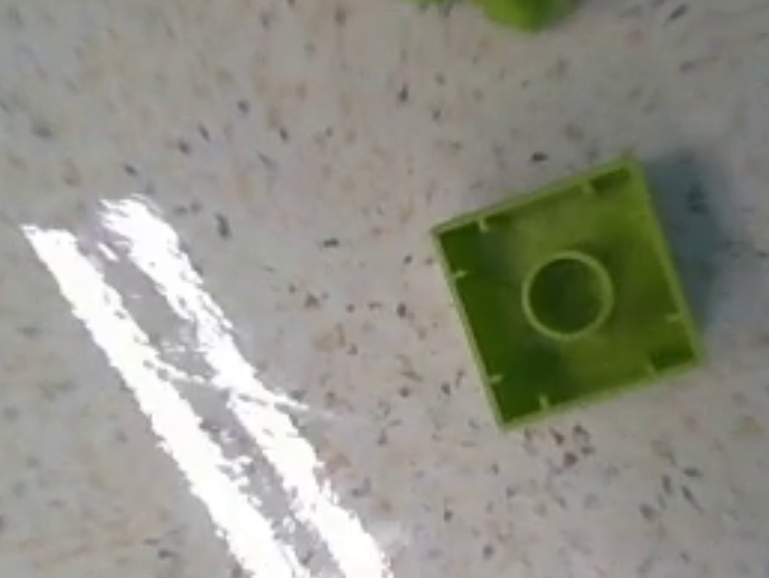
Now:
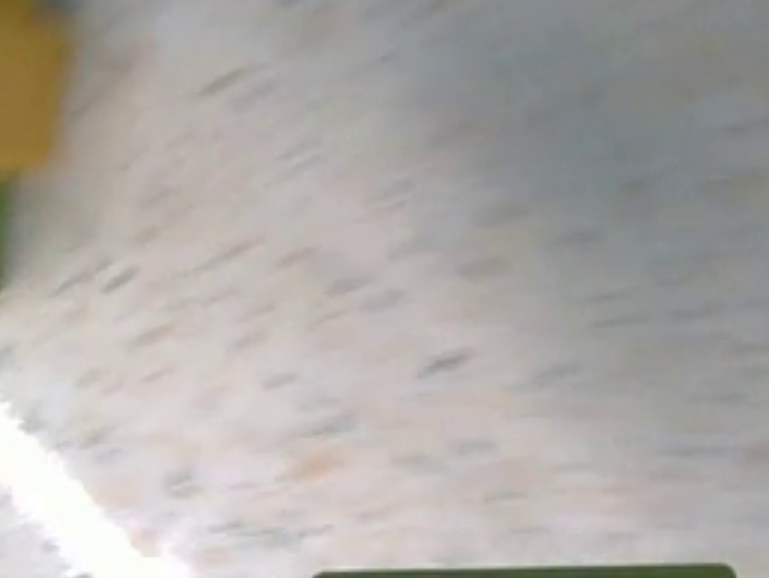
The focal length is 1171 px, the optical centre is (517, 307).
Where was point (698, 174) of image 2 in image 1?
out of view
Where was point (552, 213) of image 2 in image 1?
out of view
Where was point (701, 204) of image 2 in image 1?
out of view
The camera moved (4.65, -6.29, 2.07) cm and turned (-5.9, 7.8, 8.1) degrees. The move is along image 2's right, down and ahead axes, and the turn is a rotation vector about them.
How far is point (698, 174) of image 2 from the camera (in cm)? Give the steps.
Match in image 1: out of view, so can't triangulate
Depth ≈ 15.8 cm
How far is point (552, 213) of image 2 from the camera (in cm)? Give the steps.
Match in image 1: out of view, so can't triangulate
Depth ≈ 15.9 cm
